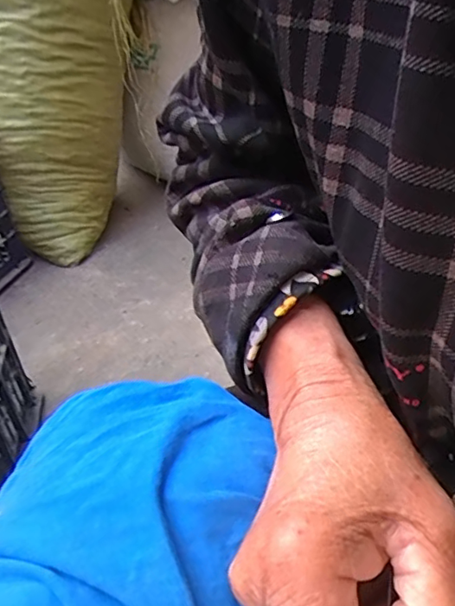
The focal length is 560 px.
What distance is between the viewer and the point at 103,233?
1.15m

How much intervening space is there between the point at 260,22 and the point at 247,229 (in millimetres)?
91

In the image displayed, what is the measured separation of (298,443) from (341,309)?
0.09m

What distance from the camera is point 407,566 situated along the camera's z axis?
0.548 feet

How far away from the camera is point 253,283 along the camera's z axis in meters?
0.25

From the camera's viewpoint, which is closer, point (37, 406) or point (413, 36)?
point (413, 36)

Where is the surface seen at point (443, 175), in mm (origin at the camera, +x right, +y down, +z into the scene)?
(61, -36, 155)

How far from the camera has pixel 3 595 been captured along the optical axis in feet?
0.67

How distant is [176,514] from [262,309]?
8.9 centimetres

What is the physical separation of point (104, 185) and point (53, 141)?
140mm

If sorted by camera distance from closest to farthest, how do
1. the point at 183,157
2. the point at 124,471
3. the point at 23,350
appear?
the point at 124,471
the point at 183,157
the point at 23,350

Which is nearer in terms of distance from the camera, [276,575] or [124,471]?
[276,575]

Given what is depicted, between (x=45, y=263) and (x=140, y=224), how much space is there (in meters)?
0.21

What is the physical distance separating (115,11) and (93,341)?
54.9cm

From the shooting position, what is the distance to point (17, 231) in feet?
3.48

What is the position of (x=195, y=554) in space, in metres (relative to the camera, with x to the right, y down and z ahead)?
(-0.012, 0.093, 0.209)

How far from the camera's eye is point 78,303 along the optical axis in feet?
3.19

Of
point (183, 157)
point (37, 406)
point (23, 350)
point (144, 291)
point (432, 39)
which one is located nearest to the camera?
point (432, 39)

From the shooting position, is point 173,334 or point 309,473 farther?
point 173,334

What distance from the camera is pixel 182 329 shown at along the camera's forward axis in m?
0.89

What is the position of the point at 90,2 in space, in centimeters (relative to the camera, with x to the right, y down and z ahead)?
(-22.4, -49.5, 94.4)

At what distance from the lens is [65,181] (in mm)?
1047

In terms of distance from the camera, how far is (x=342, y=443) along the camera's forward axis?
0.19 m
